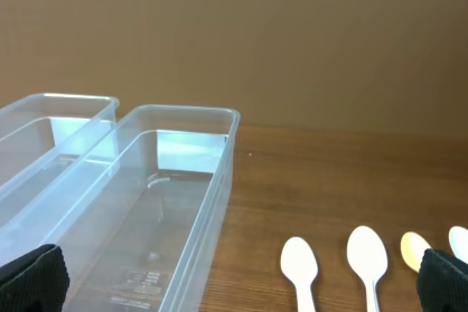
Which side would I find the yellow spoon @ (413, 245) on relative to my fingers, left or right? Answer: right
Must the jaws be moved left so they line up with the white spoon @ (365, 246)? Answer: No
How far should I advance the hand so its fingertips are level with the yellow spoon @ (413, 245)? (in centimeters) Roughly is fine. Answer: 20
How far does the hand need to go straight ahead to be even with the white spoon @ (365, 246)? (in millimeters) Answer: 199
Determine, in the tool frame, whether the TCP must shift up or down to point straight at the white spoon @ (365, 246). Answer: down
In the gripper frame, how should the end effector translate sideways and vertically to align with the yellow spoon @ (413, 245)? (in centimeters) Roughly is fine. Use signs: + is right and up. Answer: (17, -18)
